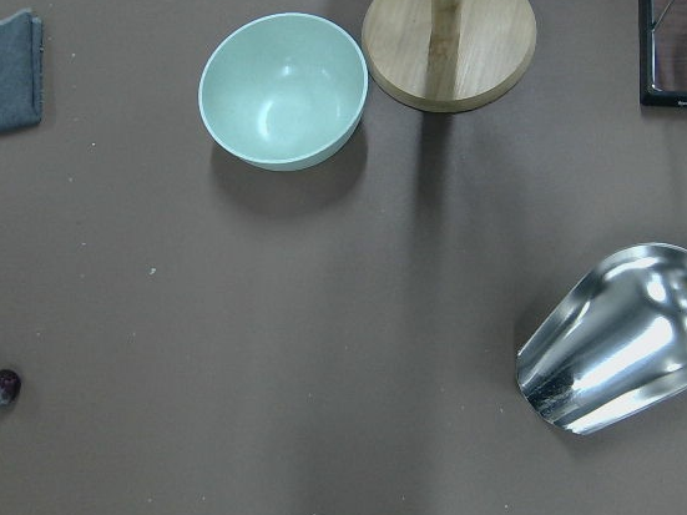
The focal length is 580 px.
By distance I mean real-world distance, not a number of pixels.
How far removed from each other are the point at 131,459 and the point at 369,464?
0.181 metres

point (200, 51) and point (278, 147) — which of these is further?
point (200, 51)

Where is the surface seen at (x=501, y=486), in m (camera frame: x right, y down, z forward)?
(0.110, 0.160, 0.404)

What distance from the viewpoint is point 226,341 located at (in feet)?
1.506

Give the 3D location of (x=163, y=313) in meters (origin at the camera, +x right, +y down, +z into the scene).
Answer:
(-0.145, 0.045, 0.472)

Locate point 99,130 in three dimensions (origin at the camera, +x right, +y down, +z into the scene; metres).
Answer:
(-0.223, -0.116, 0.528)

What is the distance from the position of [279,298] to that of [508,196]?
200 mm

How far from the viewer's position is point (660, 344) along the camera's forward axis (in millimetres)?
392

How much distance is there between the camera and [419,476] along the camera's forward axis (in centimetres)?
41.3

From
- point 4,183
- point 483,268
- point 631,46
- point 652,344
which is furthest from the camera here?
point 4,183

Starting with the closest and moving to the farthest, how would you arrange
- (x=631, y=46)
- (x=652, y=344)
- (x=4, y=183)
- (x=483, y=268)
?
1. (x=652, y=344)
2. (x=483, y=268)
3. (x=631, y=46)
4. (x=4, y=183)

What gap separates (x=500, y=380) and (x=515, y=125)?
20.9 centimetres

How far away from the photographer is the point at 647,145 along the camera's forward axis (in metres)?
0.453

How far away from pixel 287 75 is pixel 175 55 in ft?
0.395

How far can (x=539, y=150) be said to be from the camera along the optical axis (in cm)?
46.5

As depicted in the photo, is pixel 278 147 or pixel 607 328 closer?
pixel 607 328

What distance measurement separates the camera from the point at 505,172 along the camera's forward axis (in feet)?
1.521

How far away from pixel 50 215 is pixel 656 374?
49.9cm

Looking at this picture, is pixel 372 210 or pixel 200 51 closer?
pixel 372 210

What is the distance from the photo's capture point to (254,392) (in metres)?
0.445

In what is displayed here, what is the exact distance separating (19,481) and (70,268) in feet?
0.555

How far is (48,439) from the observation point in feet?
1.501

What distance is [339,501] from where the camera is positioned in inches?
16.38
